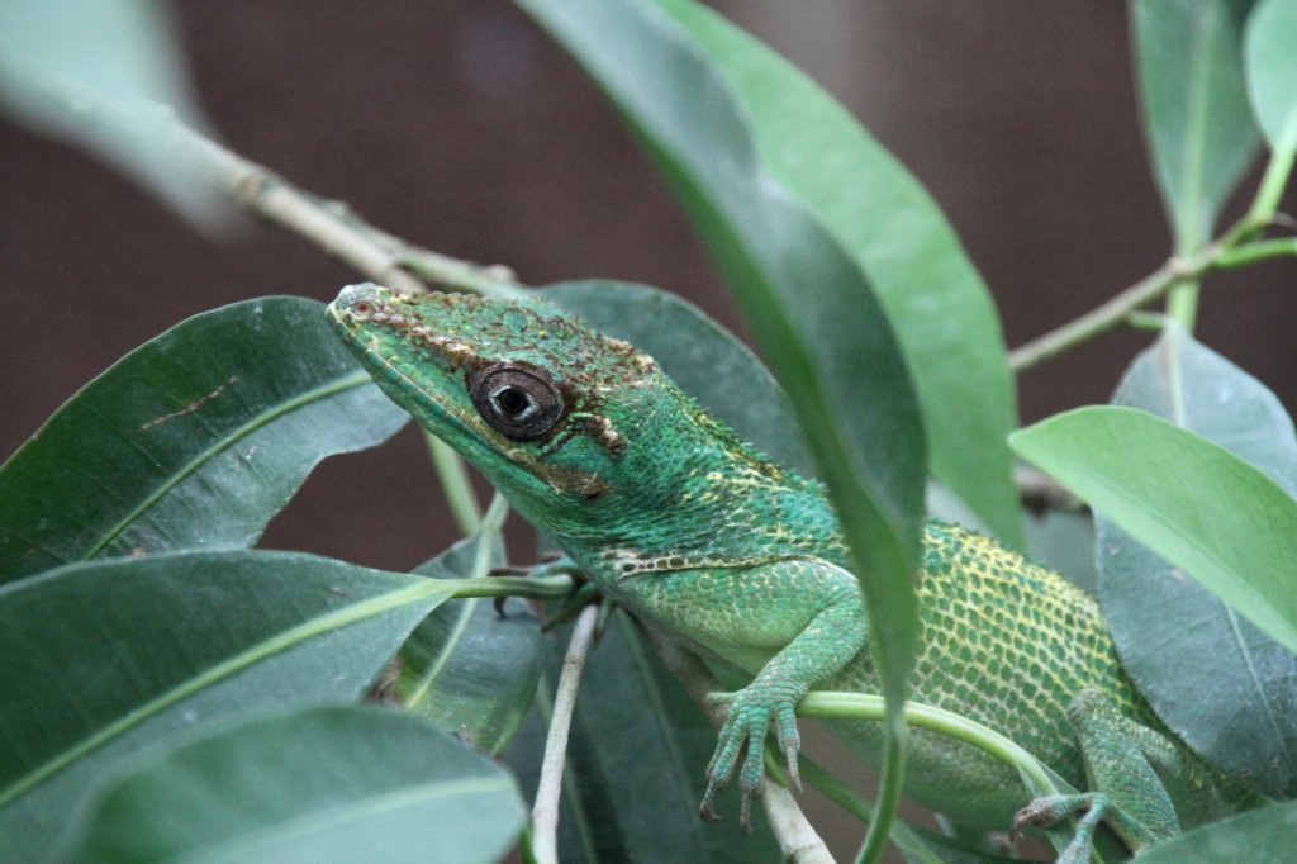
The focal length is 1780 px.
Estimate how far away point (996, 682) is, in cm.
29.5
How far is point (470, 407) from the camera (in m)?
0.274
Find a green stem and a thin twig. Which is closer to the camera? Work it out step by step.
Green stem: pixel (932, 724), depth ≈ 24.0 cm
Thin twig: pixel (271, 193), depth ≈ 33.8 cm
Comparison: 24.0 < 33.8
Closer to the camera: green stem
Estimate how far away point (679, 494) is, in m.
0.294
